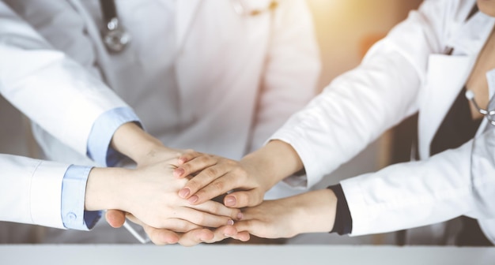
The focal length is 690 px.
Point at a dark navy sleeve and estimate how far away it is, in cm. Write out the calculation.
Location: (341, 212)
Edge pixels: (338, 184), (344, 233)
Size in the image = sqrt((344 - 338)**2 + (233 - 184)**2) = 49 px
Real size ~ 7.4 cm
Depth = focal length * real size / size in the image = 690 * 7.4 / 49 = 104.2 cm
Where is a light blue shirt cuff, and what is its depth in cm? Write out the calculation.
Location: (77, 199)
Edge pixels: (73, 165), (79, 229)
Size in the image = sqrt((79 - 73)**2 + (229 - 165)**2) = 64 px
Real size ~ 8.9 cm
Depth = focal length * real size / size in the image = 690 * 8.9 / 64 = 96.0 cm
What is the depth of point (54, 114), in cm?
102.2
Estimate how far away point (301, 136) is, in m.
1.049
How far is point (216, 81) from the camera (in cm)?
116.5
